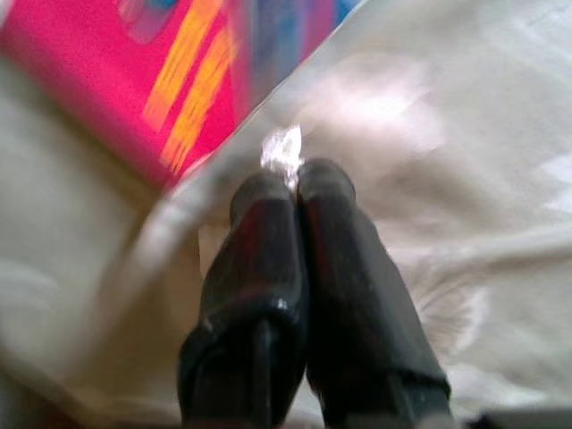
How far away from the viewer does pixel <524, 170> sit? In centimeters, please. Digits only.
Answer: 11.1
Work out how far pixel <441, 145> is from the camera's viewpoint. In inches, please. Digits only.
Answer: 4.3
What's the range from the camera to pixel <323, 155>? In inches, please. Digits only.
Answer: 4.1
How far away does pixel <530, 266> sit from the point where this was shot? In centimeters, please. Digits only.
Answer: 11.2
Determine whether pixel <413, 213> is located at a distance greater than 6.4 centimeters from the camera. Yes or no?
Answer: yes
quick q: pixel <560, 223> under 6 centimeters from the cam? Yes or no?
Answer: no
